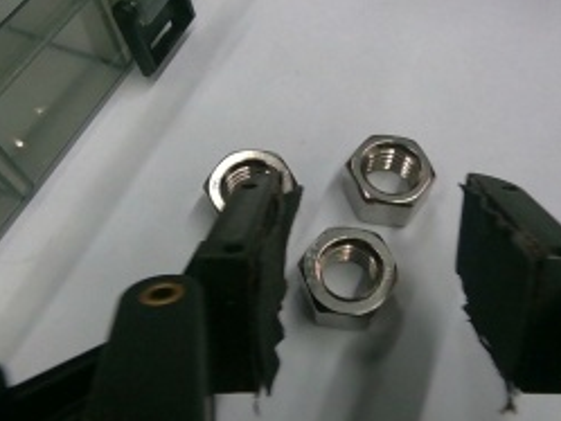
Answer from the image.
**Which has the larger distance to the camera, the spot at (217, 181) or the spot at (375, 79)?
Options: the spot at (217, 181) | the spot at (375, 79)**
the spot at (375, 79)

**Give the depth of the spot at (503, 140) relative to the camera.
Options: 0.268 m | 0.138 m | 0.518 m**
0.138 m

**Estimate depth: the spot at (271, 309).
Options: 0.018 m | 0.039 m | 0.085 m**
0.085 m

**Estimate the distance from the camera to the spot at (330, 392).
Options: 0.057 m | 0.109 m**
0.109 m

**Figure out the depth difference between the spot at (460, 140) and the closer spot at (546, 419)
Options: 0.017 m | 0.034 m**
0.034 m

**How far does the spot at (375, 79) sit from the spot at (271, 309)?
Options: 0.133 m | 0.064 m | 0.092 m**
0.092 m

